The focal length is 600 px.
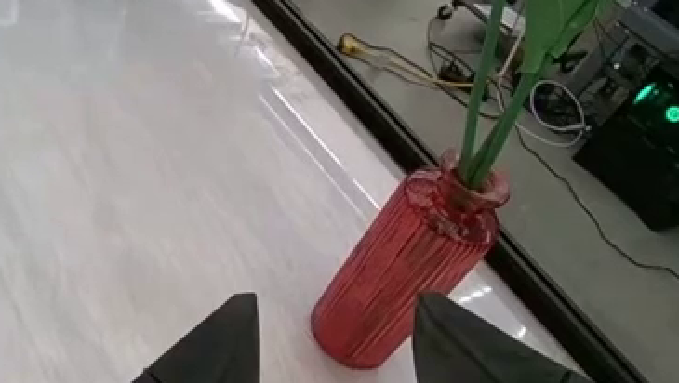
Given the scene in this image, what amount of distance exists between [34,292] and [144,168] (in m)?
0.12

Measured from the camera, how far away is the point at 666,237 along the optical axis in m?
2.52

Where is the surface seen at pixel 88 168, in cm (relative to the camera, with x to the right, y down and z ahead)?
(-15.9, -1.5, 36.5)

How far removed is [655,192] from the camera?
252.1 centimetres

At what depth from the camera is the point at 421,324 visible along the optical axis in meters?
0.10

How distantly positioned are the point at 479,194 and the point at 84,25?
1.174 feet

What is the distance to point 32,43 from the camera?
0.43 m

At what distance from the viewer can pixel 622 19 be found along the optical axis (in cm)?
274.6

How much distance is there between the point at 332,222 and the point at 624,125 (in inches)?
97.11

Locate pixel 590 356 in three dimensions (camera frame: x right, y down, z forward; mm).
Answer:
(172, 114, 427)

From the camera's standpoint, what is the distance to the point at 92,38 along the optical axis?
46.4 cm

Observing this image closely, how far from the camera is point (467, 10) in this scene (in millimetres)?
3402

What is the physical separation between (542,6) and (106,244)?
0.25 meters

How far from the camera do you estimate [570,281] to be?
202.7 centimetres

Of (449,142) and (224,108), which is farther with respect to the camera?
(449,142)

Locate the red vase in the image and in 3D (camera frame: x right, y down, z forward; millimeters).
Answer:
[400, 270], at (29, 39, 294)

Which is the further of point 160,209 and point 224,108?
point 224,108

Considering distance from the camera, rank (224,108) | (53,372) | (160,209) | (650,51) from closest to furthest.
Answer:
(53,372) → (160,209) → (224,108) → (650,51)
